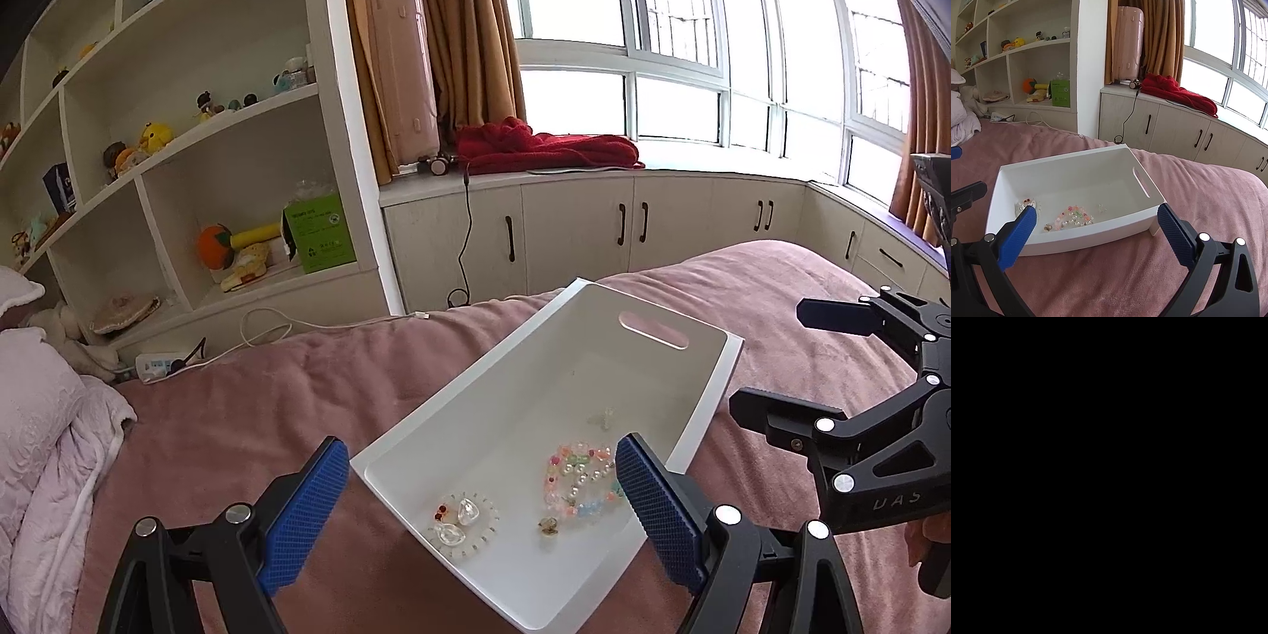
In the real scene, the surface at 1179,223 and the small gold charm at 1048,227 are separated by 0.271m, point to point.
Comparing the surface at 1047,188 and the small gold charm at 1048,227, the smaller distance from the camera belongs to the small gold charm at 1048,227.
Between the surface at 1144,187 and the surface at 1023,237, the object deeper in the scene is the surface at 1144,187.
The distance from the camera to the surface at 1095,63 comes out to 0.626m.
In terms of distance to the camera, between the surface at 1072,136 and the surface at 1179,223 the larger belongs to the surface at 1072,136.
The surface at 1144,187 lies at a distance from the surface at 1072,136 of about 0.328m.
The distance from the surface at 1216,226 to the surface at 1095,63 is 0.794m.
